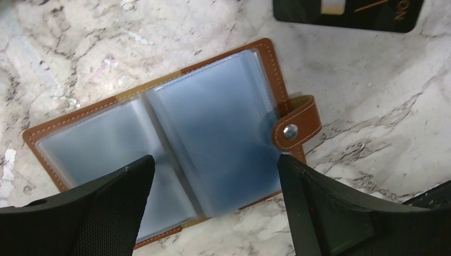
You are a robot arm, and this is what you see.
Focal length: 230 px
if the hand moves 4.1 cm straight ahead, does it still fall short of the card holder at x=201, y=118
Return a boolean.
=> False
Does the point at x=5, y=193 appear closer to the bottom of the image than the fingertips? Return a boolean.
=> True.
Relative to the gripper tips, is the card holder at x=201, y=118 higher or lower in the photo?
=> Higher.
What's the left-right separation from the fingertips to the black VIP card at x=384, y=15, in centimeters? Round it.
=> Right: 6 cm.
